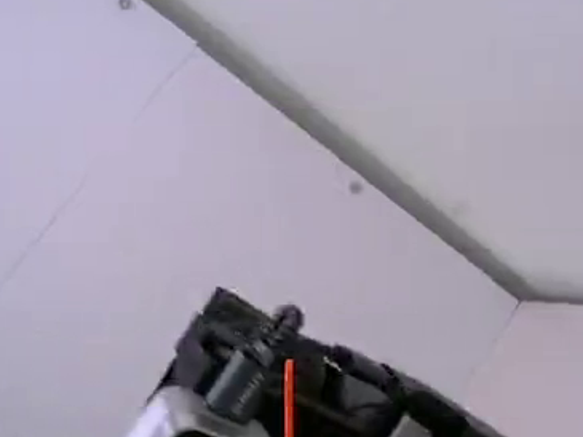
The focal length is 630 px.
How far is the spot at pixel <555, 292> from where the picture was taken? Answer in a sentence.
Measured from the camera, the spot at pixel <555, 292> is 0.881 meters away.
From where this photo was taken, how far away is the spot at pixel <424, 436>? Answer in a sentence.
The distance from the camera to the spot at pixel <424, 436> comes out to 0.194 meters.
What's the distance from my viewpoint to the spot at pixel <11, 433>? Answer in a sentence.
The scene depth at the spot at pixel <11, 433> is 0.808 meters.
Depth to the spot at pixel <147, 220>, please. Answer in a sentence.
The distance from the camera to the spot at pixel <147, 220> comes out to 0.865 meters.
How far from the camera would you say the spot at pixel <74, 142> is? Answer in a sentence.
The spot at pixel <74, 142> has a depth from the camera of 0.861 meters.
